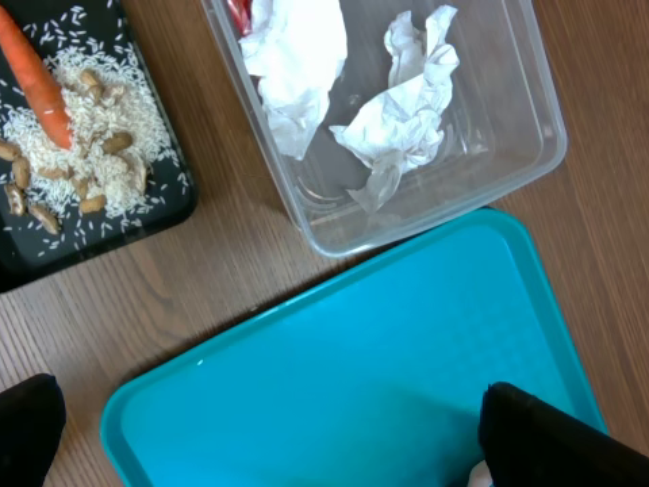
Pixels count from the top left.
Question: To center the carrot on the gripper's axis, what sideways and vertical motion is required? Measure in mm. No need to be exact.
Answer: Left: 170 mm; up: 34 mm

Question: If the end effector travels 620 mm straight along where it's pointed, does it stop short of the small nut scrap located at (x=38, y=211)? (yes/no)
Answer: No

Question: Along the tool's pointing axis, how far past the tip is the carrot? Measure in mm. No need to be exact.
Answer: 267 mm

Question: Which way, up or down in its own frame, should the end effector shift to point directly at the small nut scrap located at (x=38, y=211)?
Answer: Down

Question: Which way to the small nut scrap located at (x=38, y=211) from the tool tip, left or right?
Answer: Left

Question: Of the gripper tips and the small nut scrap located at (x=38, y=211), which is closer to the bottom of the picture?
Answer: The gripper tips

